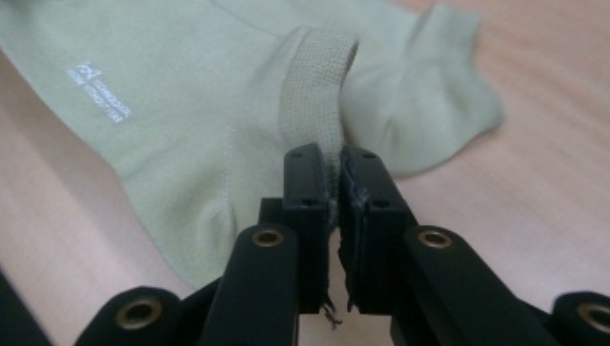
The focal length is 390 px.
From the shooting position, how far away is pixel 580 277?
162 mm

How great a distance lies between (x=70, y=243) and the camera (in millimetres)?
174

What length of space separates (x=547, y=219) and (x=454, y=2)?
0.13m

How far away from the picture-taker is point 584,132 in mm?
186

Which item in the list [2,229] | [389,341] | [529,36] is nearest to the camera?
[389,341]

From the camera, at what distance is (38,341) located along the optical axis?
170 millimetres

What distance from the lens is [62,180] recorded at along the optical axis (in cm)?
18.5

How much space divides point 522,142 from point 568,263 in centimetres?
5.6

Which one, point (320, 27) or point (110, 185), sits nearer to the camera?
point (110, 185)

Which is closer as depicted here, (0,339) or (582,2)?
(0,339)

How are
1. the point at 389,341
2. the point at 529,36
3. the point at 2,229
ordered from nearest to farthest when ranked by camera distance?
1. the point at 389,341
2. the point at 2,229
3. the point at 529,36

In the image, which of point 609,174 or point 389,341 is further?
point 609,174

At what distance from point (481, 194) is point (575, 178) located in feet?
0.14

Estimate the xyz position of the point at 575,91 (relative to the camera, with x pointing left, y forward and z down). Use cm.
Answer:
(-13.4, 19.4, -4.1)

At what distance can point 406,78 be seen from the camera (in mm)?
199

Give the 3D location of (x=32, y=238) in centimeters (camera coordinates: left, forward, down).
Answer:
(12.8, 17.6, 3.1)

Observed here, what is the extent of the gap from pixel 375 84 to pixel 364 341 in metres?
0.12

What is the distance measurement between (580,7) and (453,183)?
0.431ft

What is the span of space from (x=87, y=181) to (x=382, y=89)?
0.503 ft

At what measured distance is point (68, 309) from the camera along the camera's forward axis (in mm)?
163

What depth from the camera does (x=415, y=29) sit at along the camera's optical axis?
211 millimetres

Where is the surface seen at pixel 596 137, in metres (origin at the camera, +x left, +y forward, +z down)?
(-0.136, 0.184, -0.017)

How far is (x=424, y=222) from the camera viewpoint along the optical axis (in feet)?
0.56
